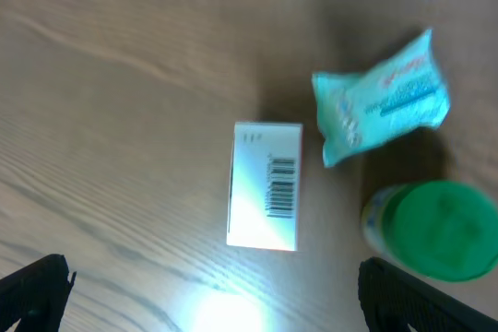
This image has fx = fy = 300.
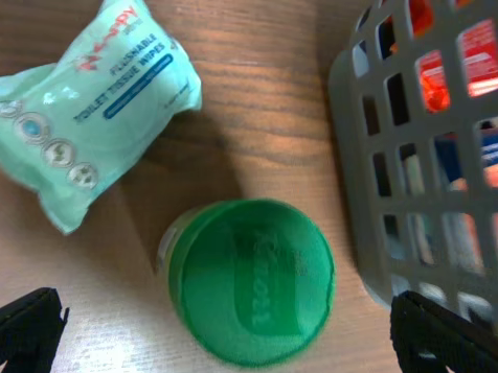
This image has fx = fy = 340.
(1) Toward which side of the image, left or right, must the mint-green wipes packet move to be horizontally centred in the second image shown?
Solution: Right.
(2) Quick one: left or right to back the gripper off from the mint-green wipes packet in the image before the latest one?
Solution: Left.
